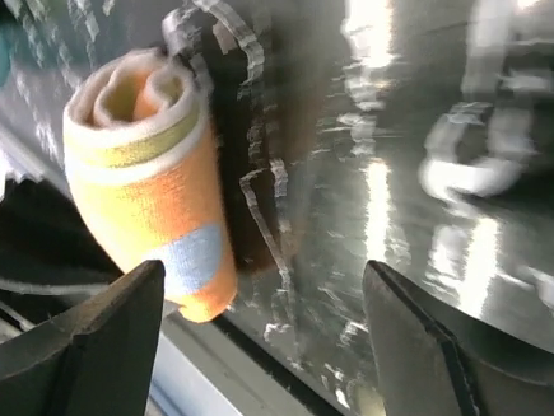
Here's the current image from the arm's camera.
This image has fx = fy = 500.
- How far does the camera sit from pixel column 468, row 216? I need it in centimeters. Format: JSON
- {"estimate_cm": 14.1}
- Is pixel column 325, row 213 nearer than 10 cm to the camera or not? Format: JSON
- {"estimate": false}
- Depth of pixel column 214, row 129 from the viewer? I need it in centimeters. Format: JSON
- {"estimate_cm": 22.3}
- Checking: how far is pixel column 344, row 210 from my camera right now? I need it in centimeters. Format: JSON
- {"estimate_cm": 18.4}
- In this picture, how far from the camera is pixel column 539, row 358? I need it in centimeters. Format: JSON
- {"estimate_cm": 7.6}
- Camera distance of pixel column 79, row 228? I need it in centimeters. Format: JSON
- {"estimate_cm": 29.7}
